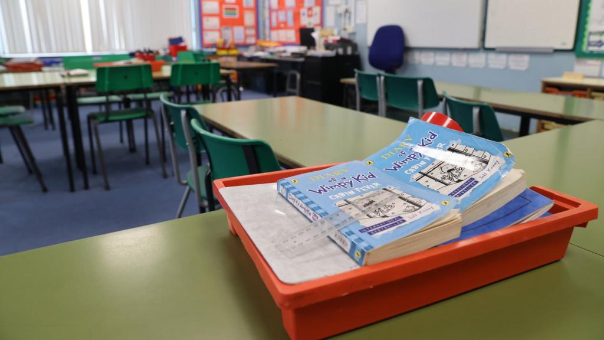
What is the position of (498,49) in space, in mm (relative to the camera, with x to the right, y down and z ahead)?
(2142, -1317, 4652)

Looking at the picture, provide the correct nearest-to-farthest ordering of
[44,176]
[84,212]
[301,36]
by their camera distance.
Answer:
[84,212] → [44,176] → [301,36]

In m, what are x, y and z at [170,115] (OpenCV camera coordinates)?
(-0.62, -0.26, 2.01)

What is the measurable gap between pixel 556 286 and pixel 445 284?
0.58ft

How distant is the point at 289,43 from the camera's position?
845 cm

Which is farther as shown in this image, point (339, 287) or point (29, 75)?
point (29, 75)

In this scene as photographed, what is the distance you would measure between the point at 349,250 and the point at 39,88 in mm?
3128

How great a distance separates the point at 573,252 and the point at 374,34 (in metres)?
5.81

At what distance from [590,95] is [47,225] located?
4.28 meters

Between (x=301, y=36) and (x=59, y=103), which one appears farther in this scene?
(x=301, y=36)

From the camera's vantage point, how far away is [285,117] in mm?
2006

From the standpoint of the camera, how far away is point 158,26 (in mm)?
8047

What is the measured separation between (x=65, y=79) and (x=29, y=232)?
1.32 metres

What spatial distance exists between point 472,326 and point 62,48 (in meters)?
8.44

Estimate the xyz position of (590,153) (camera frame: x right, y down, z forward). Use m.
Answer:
(0.90, -0.05, 1.33)

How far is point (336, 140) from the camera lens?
60.6 inches

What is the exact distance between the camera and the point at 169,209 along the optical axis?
2.80 m

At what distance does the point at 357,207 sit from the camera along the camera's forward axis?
0.60 metres

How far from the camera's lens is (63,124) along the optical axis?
3248mm

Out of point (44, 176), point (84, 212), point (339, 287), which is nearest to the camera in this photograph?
point (339, 287)

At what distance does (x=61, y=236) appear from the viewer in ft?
7.91

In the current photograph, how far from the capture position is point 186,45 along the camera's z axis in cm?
747
